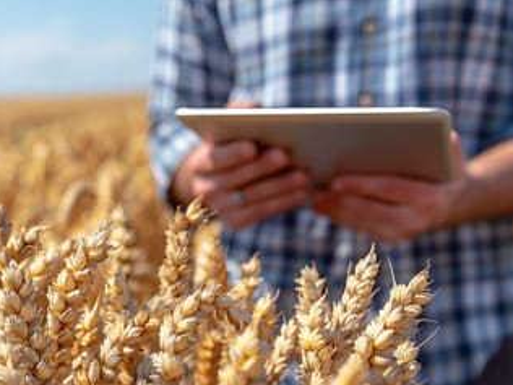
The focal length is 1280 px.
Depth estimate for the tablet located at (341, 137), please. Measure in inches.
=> Looks like 43.2 in.
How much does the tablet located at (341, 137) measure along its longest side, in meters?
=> Around 0.240 m long.
